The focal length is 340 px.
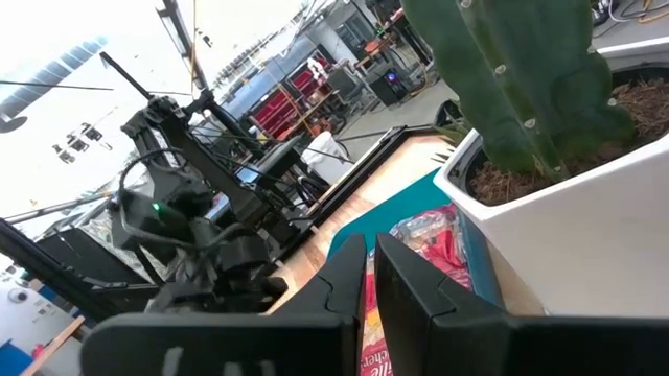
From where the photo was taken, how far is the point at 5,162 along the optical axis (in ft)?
10.07

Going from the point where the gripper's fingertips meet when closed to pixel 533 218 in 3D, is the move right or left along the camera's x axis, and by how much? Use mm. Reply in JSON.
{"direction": "right", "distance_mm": 74}

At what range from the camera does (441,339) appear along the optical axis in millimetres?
52

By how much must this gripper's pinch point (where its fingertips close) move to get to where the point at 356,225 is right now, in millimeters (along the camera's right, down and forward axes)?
(14, 29, 351)

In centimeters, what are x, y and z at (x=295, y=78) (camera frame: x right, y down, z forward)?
(-51.9, -131.6, 400.4)

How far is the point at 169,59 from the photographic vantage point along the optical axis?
345.2 centimetres

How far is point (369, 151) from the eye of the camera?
84.6 centimetres

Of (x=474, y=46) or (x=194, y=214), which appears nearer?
(x=474, y=46)

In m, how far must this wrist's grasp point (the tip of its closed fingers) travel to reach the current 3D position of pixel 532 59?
0.11

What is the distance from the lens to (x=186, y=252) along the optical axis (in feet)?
1.37

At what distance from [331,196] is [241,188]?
0.22 metres

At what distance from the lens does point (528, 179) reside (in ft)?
0.61

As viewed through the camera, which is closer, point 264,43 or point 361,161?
point 361,161

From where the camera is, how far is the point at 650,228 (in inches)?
5.30

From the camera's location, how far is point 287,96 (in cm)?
400.7

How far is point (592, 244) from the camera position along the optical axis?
0.15 metres

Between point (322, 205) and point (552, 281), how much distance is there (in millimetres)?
655

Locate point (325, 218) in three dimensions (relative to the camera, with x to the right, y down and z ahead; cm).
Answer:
(-3.1, 6.6, 77.8)

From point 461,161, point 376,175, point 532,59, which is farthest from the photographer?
point 376,175

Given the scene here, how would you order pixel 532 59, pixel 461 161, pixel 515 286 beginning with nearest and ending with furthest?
pixel 532 59, pixel 461 161, pixel 515 286

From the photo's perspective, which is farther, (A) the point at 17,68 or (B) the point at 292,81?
(B) the point at 292,81

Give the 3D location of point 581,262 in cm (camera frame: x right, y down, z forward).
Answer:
(11.4, 3.4, 15.8)

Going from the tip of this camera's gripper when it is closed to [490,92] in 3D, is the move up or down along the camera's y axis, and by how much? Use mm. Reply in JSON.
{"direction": "up", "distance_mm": 68}

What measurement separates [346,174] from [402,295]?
2.521ft

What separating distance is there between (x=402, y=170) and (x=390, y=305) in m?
0.61

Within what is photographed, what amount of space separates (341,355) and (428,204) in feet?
1.31

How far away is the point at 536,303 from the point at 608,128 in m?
0.16
